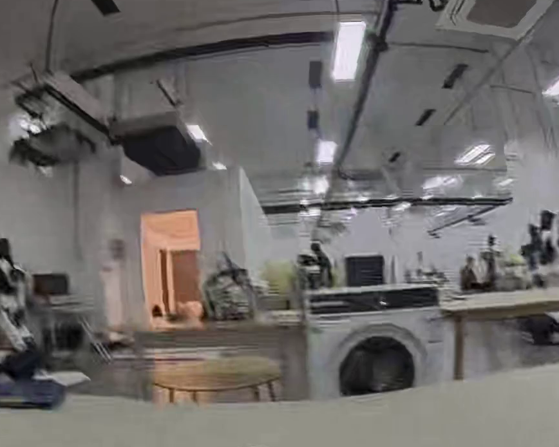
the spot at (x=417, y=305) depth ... 1.5m
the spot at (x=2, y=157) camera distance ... 4.5m
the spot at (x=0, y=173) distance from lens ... 4.4m
